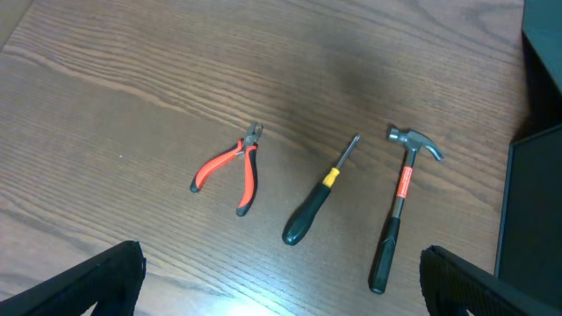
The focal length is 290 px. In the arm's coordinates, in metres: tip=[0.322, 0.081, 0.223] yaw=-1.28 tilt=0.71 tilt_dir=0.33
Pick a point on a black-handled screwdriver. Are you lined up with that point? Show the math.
Black-handled screwdriver: at (299, 223)
Where the gripper would land if lowered straight down: (288, 241)
Gap right in the image ~ 0.013 m
Gap up in the image ~ 0.019 m
Image right, in the arm's axes = (cos(yaw), sin(yaw)) = (cos(-1.28), sin(-1.28)) = (0.287, -0.958)
Image up, in the arm's axes = (-sin(yaw), cos(yaw)) = (0.958, 0.287)
Move = gap right * image right + gap up * image up = 0.013 * (0.287, -0.958) + 0.019 * (0.958, 0.287) = (0.022, -0.007) m
Goal = tip + move = (0.322, 0.081) + (0.022, -0.007) = (0.344, 0.074) m
Length of the move = sqrt(0.022**2 + (-0.007)**2) = 0.023 m
Lined up (within 0.02 m)? 0.023 >= 0.02, so no
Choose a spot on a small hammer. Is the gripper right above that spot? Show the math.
Small hammer: at (410, 139)
Where the gripper would land if lowered straight down: (288, 241)
Gap right in the image ~ 0.143 m
Gap up in the image ~ 0.116 m
Image right, in the arm's axes = (cos(yaw), sin(yaw)) = (cos(-1.28), sin(-1.28)) = (0.287, -0.958)
Image up, in the arm's axes = (-sin(yaw), cos(yaw)) = (0.958, 0.287)
Move = gap right * image right + gap up * image up = 0.143 * (0.287, -0.958) + 0.116 * (0.958, 0.287) = (0.152, -0.104) m
Goal = tip + move = (0.322, 0.081) + (0.152, -0.104) = (0.474, -0.023) m
Length of the move = sqrt(0.152**2 + (-0.104)**2) = 0.184 m
Lined up (within 0.02 m)? 0.184 >= 0.02, so no
